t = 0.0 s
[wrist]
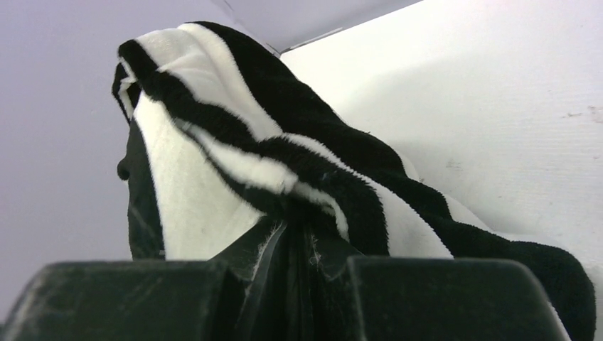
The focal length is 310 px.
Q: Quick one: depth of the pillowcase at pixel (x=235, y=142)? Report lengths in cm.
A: 13.6 centimetres.
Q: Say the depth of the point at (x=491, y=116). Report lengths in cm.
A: 30.7 centimetres.
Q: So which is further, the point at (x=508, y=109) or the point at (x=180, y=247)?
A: The point at (x=508, y=109).
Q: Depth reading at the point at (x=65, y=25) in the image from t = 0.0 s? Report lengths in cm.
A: 51.7 centimetres.
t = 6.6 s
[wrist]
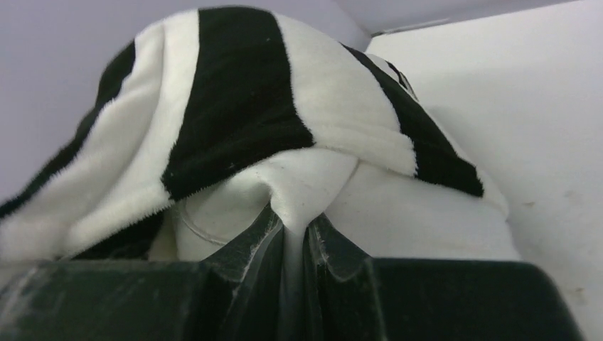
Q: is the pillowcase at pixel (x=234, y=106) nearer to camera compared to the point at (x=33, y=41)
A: Yes.
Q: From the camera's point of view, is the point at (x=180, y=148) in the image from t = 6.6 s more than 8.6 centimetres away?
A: Yes.
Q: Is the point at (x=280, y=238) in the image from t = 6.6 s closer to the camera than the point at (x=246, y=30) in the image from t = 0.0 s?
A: Yes.
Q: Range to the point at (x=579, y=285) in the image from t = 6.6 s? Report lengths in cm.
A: 27.7 centimetres.
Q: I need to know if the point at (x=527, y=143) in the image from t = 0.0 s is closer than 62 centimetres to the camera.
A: Yes.
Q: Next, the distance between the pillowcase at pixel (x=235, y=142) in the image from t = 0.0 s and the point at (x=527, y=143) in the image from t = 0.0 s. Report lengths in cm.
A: 27.0 centimetres.
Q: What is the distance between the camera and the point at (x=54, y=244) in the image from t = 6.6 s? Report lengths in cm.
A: 18.6 centimetres.
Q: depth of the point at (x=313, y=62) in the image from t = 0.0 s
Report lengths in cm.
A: 62.2 centimetres.
